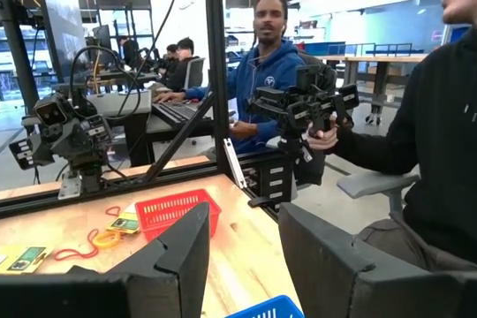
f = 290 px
Question: State the lateral offset of the blue basket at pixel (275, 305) with respect to the gripper tips. Give it in millimetres. Tell me briefly.
Answer: Something like 55 mm right.

Question: I'd like the distance from the camera to the blue basket. Give it in millimetres. Tell me briefly.
Answer: Depth: 334 mm.

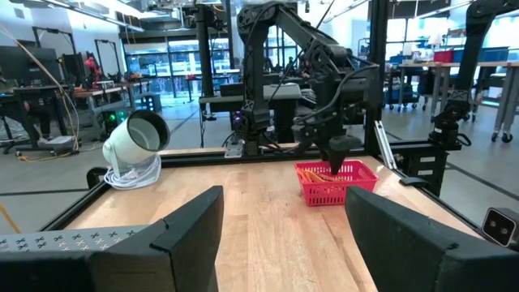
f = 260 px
Question: State the lateral offset of the red basket at pixel (323, 194) with respect to the gripper tips. Give it in millimetres. Tell me briefly.
Answer: Something like 112 mm right.

Question: I'd like the distance from the camera to the red basket at pixel (323, 194). Give it in millimetres. Tell me briefly.
Answer: Depth: 526 mm.

